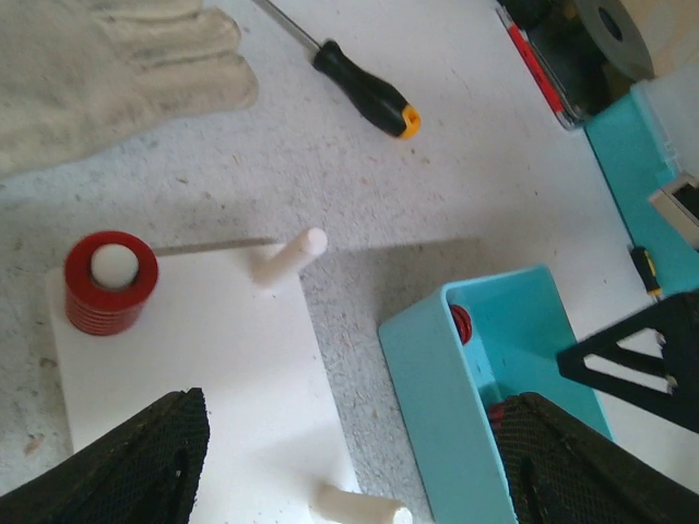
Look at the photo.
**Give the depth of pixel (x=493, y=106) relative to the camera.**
467mm

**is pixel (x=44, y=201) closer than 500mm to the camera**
Yes

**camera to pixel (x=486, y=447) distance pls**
209mm

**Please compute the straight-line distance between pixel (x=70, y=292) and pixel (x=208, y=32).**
203mm

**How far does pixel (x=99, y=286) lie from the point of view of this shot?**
146mm

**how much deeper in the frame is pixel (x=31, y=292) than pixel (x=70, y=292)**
46mm

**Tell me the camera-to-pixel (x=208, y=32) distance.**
269mm

